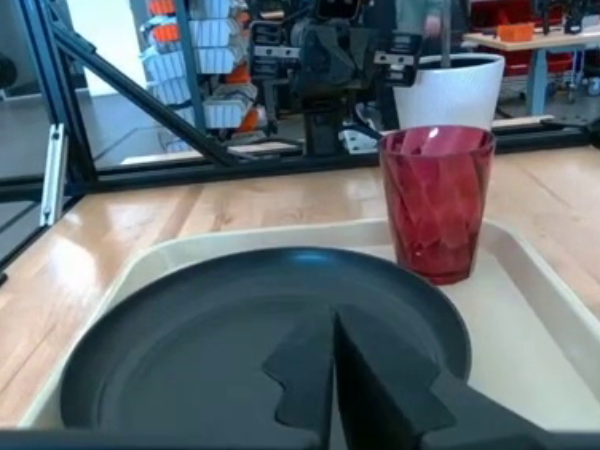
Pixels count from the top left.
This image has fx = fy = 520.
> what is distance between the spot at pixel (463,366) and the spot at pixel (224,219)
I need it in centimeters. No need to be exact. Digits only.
38
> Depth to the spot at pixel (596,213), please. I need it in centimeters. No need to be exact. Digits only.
52
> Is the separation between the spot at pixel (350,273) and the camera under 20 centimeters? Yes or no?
no
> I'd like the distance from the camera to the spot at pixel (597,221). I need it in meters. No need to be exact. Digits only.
0.51
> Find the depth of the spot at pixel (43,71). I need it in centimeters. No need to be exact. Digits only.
70
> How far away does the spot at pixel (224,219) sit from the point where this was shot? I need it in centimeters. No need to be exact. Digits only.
61
